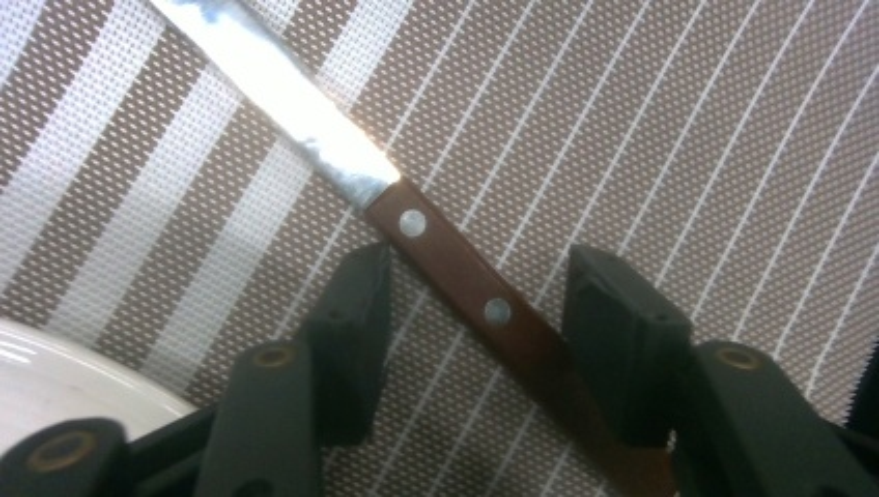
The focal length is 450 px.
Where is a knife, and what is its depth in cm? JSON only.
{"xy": [243, 46], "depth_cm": 10.7}
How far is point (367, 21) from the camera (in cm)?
11.1
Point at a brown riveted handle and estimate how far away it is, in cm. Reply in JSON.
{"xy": [525, 344], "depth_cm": 10.2}
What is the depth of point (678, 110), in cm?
11.9
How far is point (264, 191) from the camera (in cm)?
10.9
